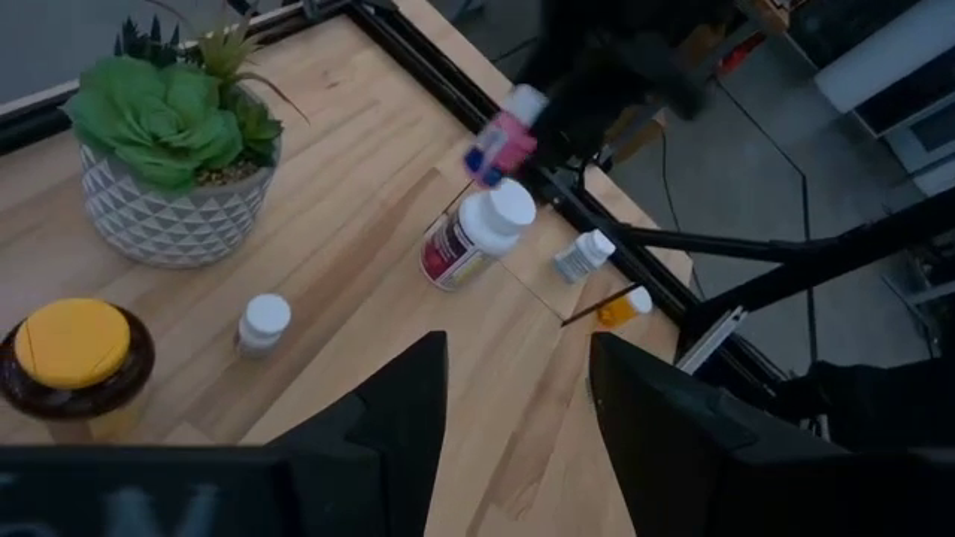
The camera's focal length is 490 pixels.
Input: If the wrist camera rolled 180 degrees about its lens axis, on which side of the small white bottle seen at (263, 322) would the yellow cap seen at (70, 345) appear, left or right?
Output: right
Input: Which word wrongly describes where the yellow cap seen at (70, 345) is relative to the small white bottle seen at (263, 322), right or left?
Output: right
